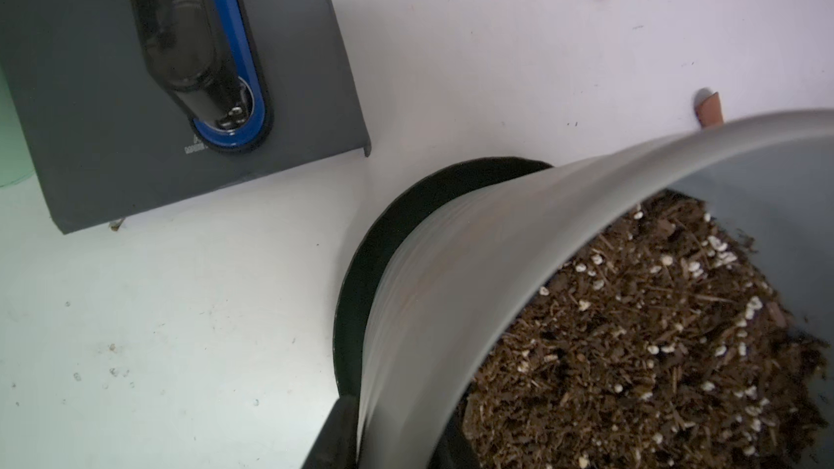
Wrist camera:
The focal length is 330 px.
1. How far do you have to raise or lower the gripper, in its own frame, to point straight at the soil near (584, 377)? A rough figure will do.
Down 2 in.
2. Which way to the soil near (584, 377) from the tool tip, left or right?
Right.
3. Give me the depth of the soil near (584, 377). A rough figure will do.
7 in.
